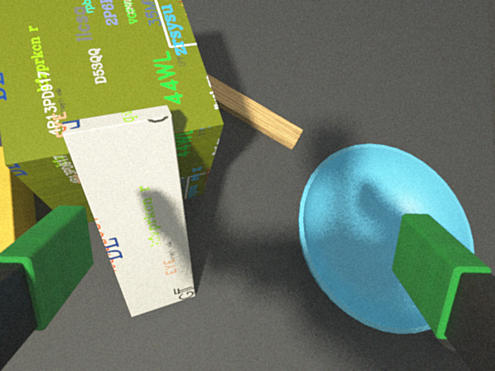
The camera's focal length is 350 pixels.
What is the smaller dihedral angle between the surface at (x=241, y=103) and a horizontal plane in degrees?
about 0°

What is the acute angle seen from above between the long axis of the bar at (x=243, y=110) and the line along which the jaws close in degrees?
about 27°

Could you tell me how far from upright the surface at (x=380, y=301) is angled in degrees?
about 50°

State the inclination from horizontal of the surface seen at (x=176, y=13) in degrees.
about 0°

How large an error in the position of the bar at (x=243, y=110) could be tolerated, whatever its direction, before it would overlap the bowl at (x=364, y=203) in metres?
about 0.039 metres

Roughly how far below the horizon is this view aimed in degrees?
about 66°

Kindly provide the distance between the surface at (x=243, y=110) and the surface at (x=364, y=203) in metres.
about 0.132 metres

